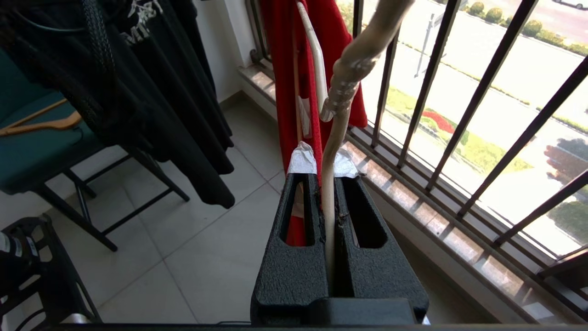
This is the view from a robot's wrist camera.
Camera distance of point (274,197) in meters? Roughly is fine. Number only. 1.4
